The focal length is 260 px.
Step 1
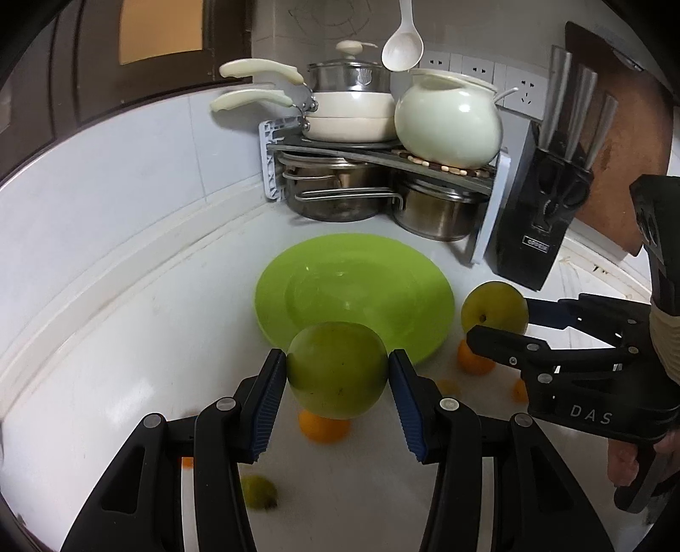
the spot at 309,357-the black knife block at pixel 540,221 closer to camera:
The spot at 309,357.
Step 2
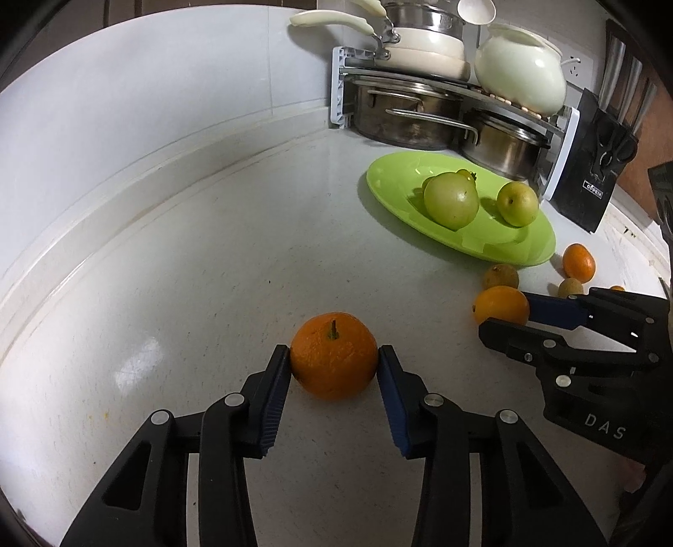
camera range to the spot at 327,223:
22 cm.
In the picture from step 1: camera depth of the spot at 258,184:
46 cm.
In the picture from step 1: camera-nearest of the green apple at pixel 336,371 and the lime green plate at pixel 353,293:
The green apple.
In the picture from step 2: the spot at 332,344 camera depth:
10 cm.
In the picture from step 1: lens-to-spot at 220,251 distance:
37 cm.
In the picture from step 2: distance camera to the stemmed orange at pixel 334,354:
10 cm.
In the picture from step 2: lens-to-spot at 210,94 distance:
23 cm.
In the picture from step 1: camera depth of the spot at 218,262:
35 cm.
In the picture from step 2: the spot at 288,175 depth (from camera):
28 cm.
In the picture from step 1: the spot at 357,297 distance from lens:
29 cm.
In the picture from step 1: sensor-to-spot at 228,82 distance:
36 cm.
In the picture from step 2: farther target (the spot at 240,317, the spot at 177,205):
The spot at 177,205.
